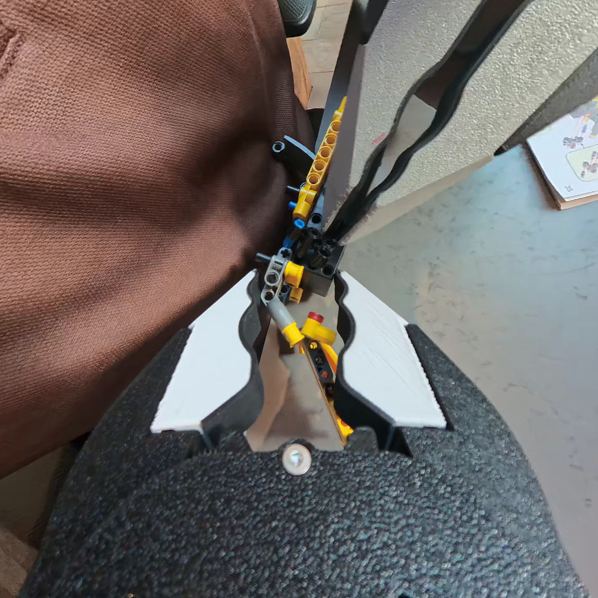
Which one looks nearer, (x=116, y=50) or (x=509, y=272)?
(x=116, y=50)

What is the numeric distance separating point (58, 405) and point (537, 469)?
9.85 inches

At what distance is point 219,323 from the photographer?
0.312ft

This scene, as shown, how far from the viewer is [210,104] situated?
119mm

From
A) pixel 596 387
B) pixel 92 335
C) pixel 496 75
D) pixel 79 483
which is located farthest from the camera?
pixel 596 387

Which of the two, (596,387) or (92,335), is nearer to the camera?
(92,335)

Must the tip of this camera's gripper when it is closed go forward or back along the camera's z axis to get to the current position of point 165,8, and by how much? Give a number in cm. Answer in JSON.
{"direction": "back", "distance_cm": 6.2}

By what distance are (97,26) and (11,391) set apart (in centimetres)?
12.9

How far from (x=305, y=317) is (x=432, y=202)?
0.126 meters

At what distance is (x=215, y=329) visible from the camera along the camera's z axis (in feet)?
0.300

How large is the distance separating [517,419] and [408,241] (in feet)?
0.423

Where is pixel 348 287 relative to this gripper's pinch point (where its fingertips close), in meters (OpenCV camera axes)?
(0.024, 0.008, -0.035)

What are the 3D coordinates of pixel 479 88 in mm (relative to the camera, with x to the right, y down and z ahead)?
(59, -70, 83)

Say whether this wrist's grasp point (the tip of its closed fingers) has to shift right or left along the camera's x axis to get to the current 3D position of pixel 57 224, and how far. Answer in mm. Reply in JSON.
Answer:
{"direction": "left", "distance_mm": 85}

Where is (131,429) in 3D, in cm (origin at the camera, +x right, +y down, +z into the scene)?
(-4.0, 3.2, 6.0)

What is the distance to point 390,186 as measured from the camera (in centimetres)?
9.8

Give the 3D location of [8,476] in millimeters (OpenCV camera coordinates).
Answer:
(-274, 168, 237)

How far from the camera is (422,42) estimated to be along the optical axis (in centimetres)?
8.0

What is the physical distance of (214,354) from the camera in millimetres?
81

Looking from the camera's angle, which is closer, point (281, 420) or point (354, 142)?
point (354, 142)

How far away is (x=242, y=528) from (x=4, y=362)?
107mm

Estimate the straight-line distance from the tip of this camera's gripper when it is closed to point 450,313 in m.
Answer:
0.106

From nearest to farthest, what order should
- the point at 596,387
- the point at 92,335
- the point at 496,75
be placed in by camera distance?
the point at 496,75 → the point at 92,335 → the point at 596,387

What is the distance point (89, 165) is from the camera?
8.8 centimetres

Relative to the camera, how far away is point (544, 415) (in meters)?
0.147

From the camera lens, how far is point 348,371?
76mm

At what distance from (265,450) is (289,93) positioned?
262mm
